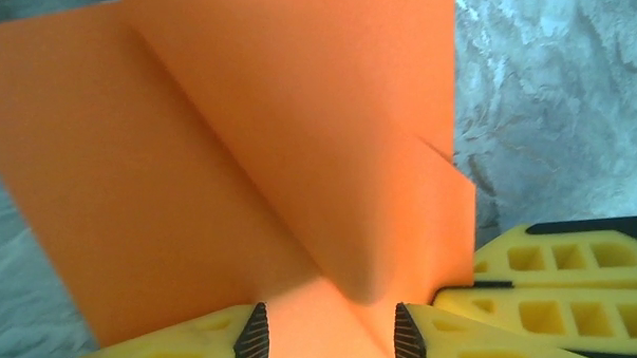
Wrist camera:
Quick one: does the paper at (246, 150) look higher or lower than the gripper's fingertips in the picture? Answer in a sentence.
The paper at (246, 150) is higher in the picture.

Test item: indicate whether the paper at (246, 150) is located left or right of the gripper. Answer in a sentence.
The side of the gripper that the paper at (246, 150) is on is the left.

